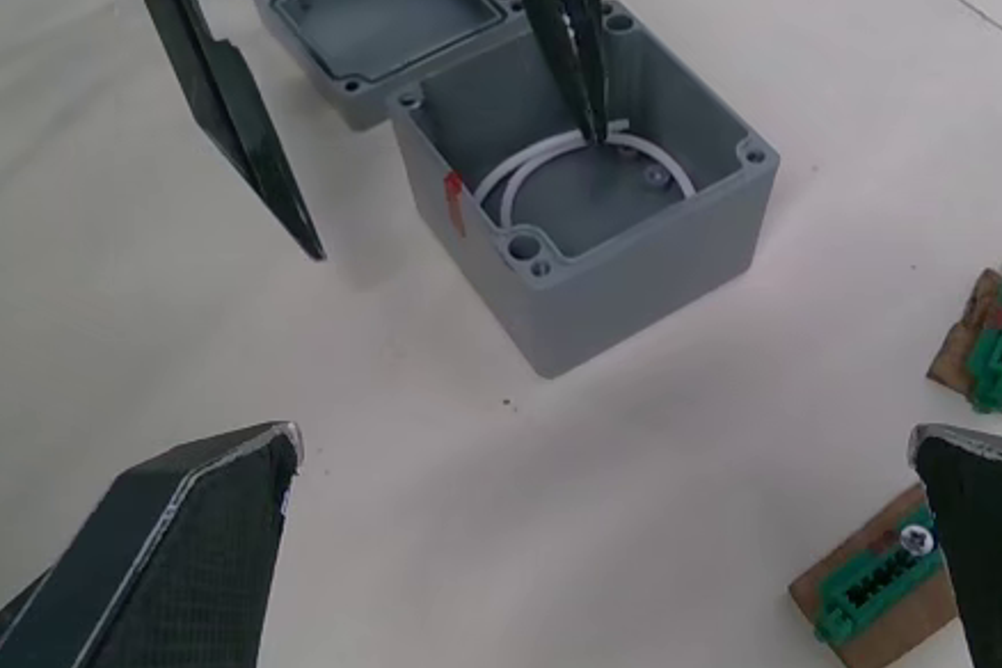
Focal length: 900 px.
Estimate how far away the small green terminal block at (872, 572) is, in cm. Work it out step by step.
Physical span ≈ 1.3 cm
Edge pixels: (858, 555), (896, 601)
Span in the image = sqrt((896 - 858)^2 + (601 - 555)^2) = 60 px
Distance from the camera = focal length * physical span / span in the image = 900 * 1.3 / 60 = 19.5 cm
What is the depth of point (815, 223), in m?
0.263
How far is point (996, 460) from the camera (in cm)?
8.7
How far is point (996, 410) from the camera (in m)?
0.222
